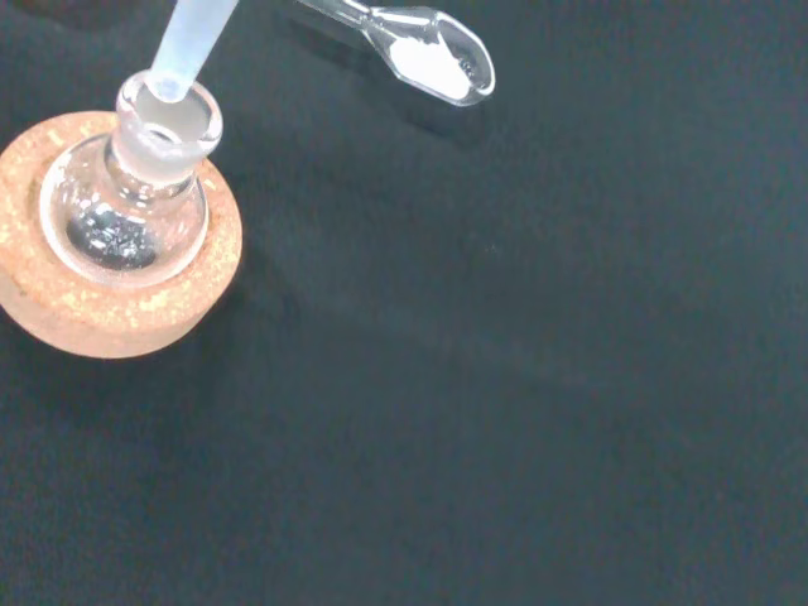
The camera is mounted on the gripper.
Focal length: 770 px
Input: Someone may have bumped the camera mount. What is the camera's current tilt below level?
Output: 53 deg
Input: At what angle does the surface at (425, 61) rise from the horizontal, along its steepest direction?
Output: 31 deg
